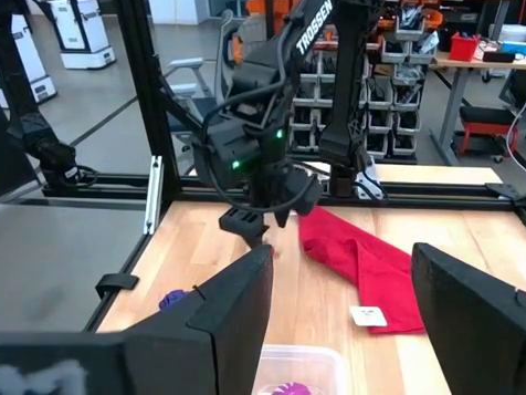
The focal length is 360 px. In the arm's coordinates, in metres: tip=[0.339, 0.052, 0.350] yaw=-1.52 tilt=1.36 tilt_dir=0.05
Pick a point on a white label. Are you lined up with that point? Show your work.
White label: pixel (367, 315)
Going straight down, the gripper lands: below the picture
Offset right in the picture ≈ 0.074 m
Offset up in the picture ≈ 0.257 m
Picture right, in the arm's axes = (cos(yaw), sin(yaw)) = (cos(-1.52), sin(-1.52)) = (0.051, -0.999)
Picture up, in the arm's axes = (-sin(yaw), cos(yaw)) = (0.999, 0.051)
Move = offset right × picture right + offset up × picture up = 0.074 × (0.051, -0.999) + 0.257 × (0.999, 0.051) = (0.261, -0.061) m
Goal = tip + move = (0.339, 0.052) + (0.261, -0.061) = (0.600, -0.009) m
Distance to move = √(0.261² + (-0.061)²) = 0.268 m
Lined up (within 0.02 m)? 0.268 ≥ 0.02, so no
